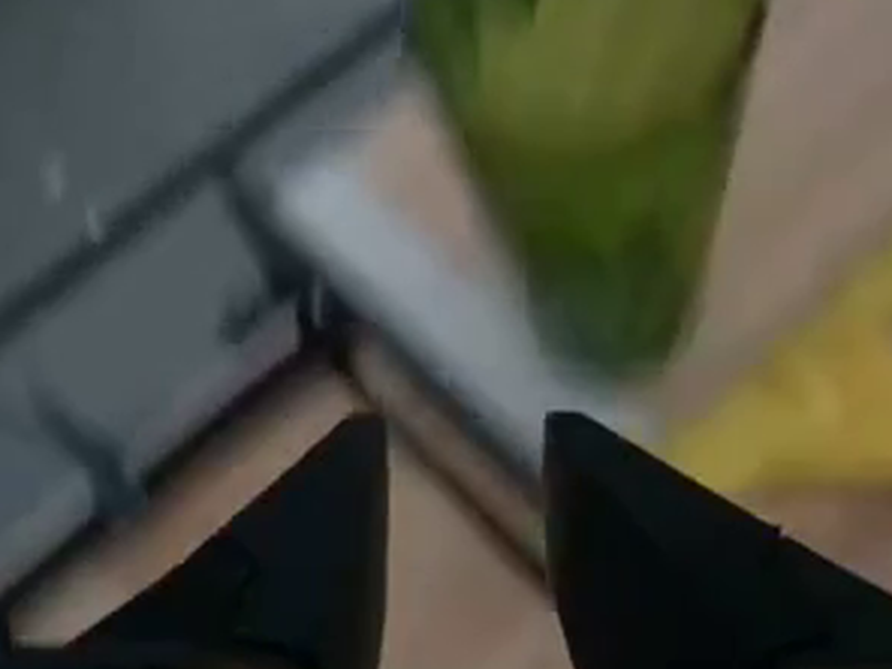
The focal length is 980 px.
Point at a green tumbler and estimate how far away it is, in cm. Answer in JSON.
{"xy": [589, 16], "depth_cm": 26.1}
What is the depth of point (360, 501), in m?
0.083
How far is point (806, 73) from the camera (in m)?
0.395
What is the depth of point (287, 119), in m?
1.781
